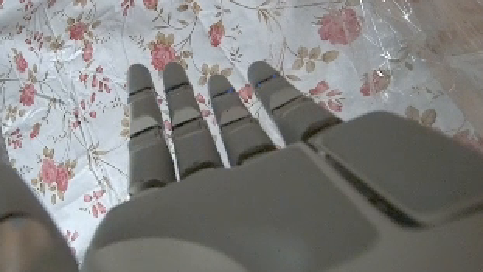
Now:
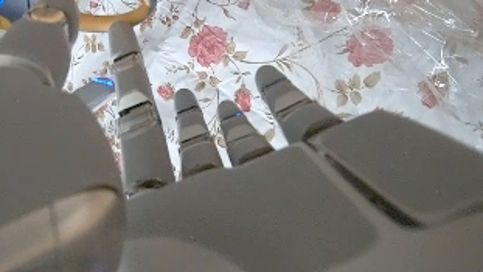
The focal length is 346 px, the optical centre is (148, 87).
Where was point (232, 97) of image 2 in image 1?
[206, 28]
